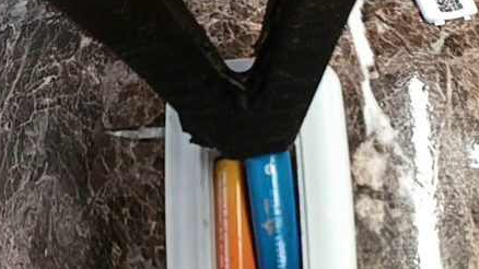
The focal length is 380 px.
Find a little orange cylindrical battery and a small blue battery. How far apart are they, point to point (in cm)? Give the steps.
Little orange cylindrical battery: at (237, 268), depth ≈ 8.6 cm
Small blue battery: at (268, 172), depth ≈ 8.8 cm
Offset across the image ≈ 2.4 cm
Depth offset = 8.8 − 8.6 = 0.2 cm
Distance = √(offset across the image² + depth offset²) = √(2.4² + 0.2²) = 2.4 cm
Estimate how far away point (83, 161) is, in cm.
11.7
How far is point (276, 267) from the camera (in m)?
0.09
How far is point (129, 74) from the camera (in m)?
0.12
